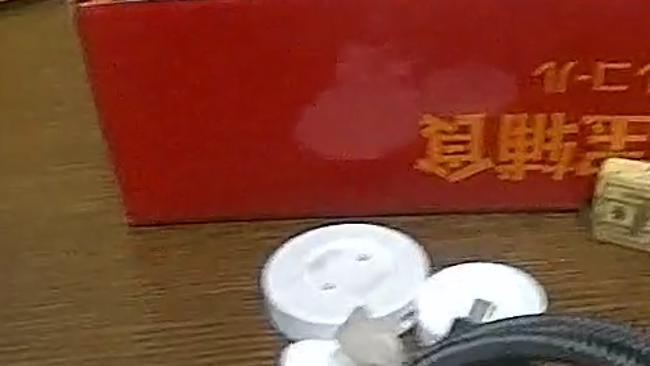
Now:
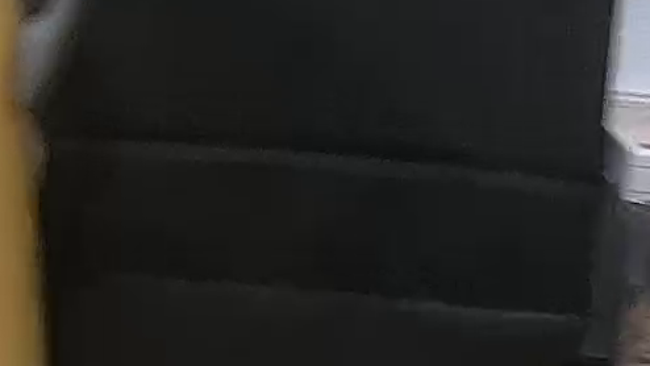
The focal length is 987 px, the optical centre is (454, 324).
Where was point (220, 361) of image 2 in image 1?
out of view
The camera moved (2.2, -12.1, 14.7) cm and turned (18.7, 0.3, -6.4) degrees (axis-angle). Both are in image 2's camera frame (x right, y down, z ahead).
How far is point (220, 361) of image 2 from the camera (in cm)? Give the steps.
Match in image 1: out of view, so can't triangulate
Depth by eye ≈ 45.0 cm
